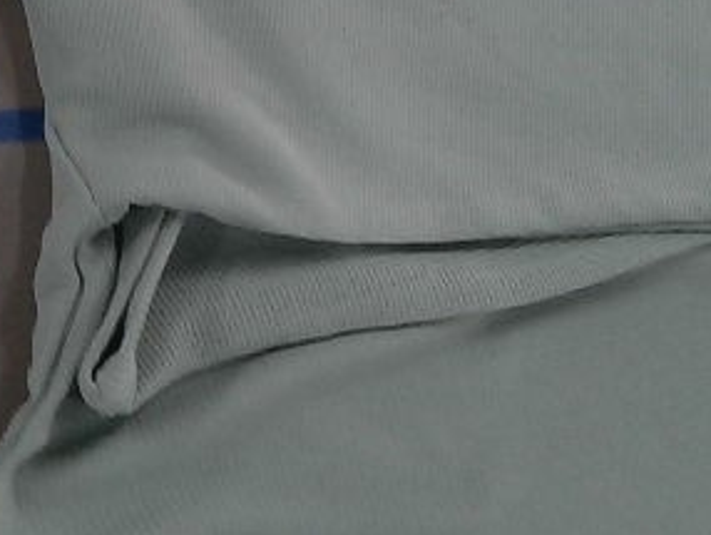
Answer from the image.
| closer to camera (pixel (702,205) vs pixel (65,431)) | Pixel (65,431). |
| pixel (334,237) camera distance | 34.2 cm. |
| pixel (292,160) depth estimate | 34.7 cm. |
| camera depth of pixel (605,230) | 38.4 cm. |
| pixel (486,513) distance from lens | 35.1 cm. |
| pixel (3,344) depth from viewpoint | 31.7 cm. |
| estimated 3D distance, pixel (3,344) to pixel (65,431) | 2.9 cm. |
